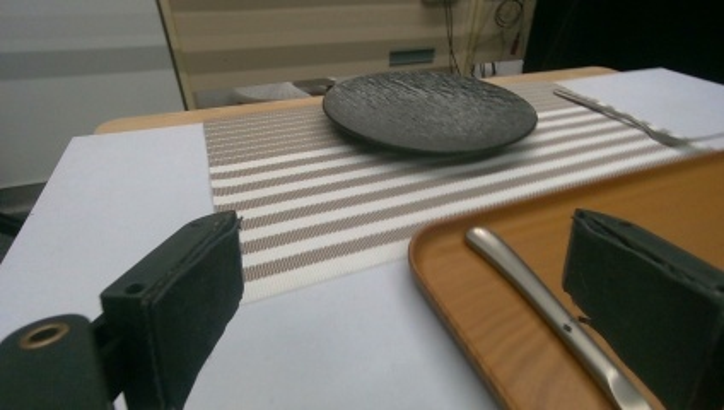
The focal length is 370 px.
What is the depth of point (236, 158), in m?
0.314
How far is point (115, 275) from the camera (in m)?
0.202
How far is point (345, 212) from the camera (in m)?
0.253
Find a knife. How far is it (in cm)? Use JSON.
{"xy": [484, 241], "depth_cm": 22.0}
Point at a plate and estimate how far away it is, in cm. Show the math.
Pixel: (420, 111)
Edges: (326, 112), (535, 112)
Apparent size = 535 − 326 = 209 px
Physical size ≈ 19.9 cm
Distance from the camera = focal length × physical size ÷ apparent size = 370 × 19.9 ÷ 209 = 35.2 cm
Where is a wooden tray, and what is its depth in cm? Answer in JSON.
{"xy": [666, 199], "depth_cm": 27.3}
